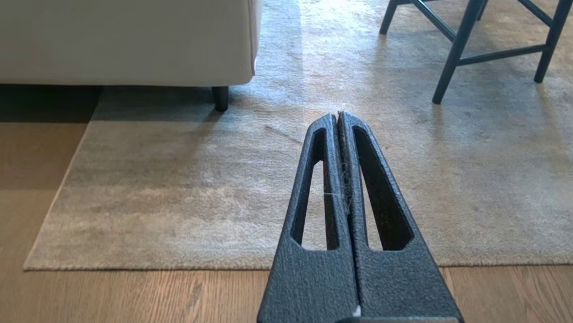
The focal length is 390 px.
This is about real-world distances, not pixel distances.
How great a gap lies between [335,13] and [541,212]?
3.042 feet

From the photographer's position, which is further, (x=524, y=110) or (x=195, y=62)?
(x=524, y=110)

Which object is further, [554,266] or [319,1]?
[319,1]

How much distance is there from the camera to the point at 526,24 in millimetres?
1388

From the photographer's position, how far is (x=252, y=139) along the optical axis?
1018 mm

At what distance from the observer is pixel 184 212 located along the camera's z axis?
0.881 meters

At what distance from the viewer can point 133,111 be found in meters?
1.071

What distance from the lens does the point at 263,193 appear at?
915 mm

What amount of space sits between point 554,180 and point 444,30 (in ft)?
1.576

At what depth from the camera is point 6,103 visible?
109.6cm

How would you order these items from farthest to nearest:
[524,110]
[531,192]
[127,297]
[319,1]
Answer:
[319,1]
[524,110]
[531,192]
[127,297]

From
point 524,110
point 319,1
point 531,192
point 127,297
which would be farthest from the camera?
point 319,1

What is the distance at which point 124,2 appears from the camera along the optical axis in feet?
2.515

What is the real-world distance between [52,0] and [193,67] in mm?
289

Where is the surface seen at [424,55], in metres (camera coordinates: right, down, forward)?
(0.455, -0.347, 1.257)

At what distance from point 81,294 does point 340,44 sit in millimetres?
995

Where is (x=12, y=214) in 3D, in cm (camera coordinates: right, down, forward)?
(-59.3, 11.4, 88.5)

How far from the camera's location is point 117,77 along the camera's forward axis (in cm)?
91.2

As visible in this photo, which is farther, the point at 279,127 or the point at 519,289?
the point at 279,127

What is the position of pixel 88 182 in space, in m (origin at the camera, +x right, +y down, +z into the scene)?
(-0.456, 0.047, 0.930)

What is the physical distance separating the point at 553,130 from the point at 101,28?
1.169 metres

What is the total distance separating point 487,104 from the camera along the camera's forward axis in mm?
1118

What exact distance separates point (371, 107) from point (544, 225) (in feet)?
1.677
